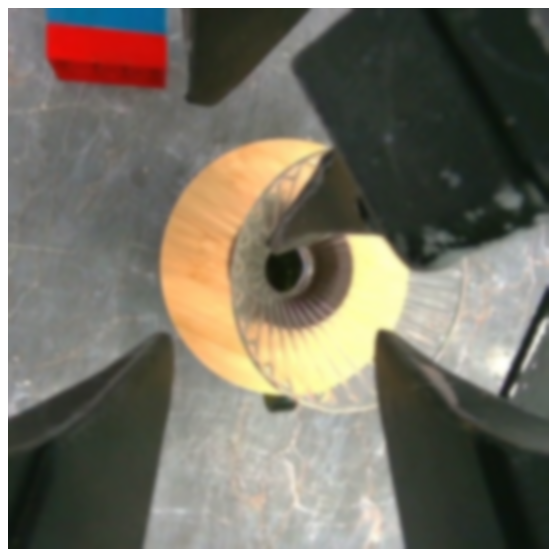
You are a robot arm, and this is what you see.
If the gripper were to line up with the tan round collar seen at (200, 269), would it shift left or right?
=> To center on the tan round collar seen at (200, 269), the arm must translate left.
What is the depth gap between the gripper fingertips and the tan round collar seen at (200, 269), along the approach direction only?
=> In the gripper's forward direction, the gap from the tips to the tan round collar seen at (200, 269) measures 0.062 m.
